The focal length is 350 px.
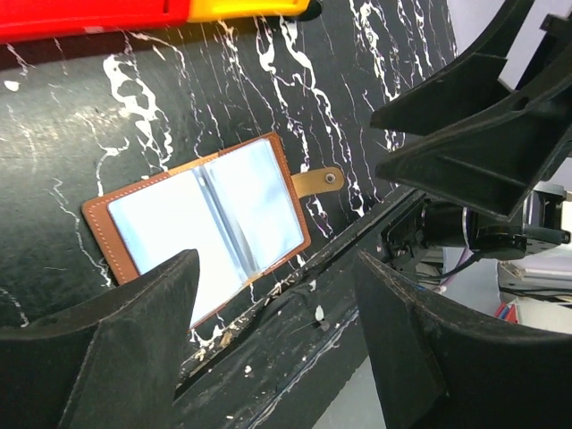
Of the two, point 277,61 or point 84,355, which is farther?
point 277,61

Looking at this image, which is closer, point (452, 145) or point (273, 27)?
point (452, 145)

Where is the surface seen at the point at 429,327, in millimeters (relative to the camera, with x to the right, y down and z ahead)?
(32, 24, 75)

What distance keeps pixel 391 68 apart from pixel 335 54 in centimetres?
11.1

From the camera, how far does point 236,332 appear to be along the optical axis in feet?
0.91

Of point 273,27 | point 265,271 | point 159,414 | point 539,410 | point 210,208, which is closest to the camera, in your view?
point 539,410

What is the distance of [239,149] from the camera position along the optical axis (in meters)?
0.26

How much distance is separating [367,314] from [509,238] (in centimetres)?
31.6

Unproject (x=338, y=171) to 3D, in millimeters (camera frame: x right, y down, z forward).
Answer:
(51, -40, 304)

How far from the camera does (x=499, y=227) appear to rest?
369 mm

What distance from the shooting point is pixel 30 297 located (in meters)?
0.18

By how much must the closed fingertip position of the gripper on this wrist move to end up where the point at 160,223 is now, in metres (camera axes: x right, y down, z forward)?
(-0.075, -0.014, 0.077)

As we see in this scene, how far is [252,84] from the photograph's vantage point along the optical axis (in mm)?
290

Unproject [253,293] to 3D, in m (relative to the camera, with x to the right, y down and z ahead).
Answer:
(-0.021, 0.062, 0.284)

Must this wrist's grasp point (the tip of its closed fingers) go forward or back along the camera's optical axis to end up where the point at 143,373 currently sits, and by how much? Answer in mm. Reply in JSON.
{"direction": "back", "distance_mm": 61}

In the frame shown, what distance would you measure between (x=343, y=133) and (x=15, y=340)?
1.165ft

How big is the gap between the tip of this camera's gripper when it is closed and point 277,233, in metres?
0.14

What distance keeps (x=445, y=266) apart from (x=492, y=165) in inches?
14.01

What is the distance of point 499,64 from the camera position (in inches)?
9.12

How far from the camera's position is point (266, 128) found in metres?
0.30

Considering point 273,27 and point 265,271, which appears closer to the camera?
point 265,271

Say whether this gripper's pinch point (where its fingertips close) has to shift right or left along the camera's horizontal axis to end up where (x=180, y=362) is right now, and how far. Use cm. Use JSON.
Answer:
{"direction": "left", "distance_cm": 3.3}

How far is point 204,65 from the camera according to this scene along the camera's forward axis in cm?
26.1

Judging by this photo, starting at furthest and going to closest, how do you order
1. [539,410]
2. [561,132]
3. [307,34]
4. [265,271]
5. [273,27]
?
[307,34] > [273,27] > [265,271] > [561,132] > [539,410]

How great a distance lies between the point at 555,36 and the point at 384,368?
0.711 ft

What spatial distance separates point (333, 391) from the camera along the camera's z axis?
1.128 ft

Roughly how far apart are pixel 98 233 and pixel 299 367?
0.21 metres
